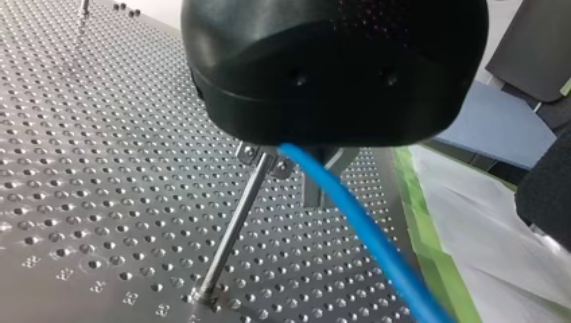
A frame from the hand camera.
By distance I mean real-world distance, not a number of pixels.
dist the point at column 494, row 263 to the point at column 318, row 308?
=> 31.3 centimetres
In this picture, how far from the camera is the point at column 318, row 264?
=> 34.7 centimetres
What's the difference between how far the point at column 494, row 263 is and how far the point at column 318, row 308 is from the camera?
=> 20.9 centimetres
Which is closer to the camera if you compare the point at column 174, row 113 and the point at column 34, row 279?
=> The point at column 34, row 279
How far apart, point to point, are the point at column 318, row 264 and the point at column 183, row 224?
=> 11.7 centimetres
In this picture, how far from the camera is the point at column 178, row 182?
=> 36.6 centimetres
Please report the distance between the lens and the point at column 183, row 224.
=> 32.0 centimetres
